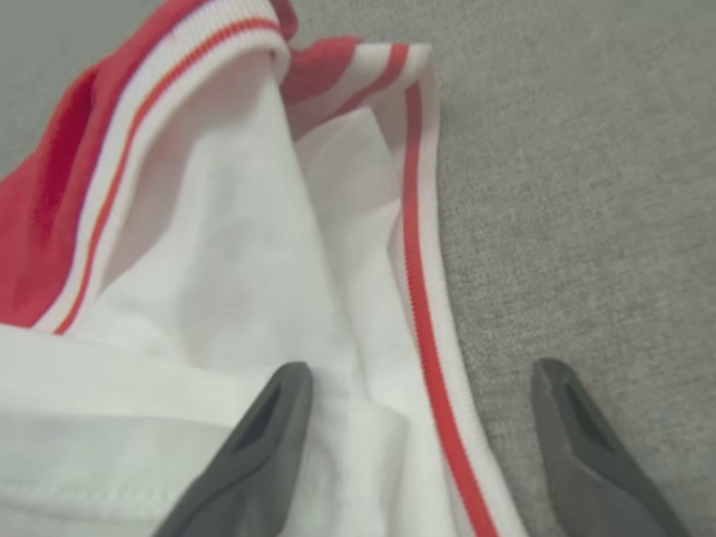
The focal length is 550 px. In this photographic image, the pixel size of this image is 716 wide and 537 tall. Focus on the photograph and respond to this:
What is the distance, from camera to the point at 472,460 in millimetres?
89

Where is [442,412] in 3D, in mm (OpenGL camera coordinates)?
(15, -26, -95)

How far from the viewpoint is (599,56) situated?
0.401 ft

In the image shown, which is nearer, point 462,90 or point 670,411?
point 670,411

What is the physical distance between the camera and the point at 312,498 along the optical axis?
0.090 m

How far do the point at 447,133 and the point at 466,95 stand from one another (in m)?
0.012

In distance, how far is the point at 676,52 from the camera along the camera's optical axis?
11.3 centimetres

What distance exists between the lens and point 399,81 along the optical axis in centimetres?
12.6

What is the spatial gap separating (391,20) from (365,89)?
5.9 centimetres

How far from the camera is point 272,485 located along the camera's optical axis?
80mm

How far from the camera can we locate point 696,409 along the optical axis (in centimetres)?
7.6

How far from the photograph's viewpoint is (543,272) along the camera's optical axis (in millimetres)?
102

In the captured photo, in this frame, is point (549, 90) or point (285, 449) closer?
point (285, 449)

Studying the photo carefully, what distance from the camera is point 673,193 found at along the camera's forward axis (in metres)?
0.096

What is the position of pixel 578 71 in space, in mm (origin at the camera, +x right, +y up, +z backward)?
(49, 44, -123)

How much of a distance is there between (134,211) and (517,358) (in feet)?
0.275

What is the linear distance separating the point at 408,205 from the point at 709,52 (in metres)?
0.068

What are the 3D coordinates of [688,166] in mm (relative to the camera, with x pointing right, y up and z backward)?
(61, 19, -98)

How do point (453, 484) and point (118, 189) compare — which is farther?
point (118, 189)

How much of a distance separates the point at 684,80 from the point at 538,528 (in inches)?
3.59
